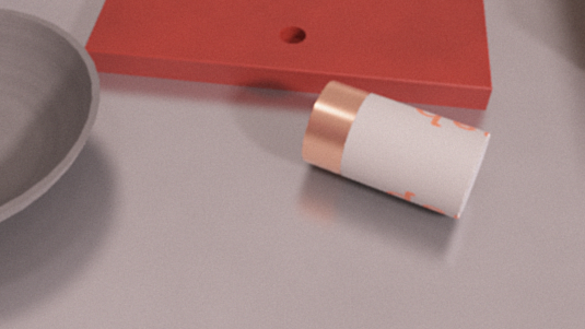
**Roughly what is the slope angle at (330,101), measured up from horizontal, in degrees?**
12°.

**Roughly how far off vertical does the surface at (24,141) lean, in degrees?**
90°.

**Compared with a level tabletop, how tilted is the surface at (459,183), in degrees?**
56°.

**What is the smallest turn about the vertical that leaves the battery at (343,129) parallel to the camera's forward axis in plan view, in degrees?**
68°.

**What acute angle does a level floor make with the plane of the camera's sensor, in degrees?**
41°.

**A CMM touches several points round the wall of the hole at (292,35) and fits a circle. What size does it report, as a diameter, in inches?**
0.5 in.

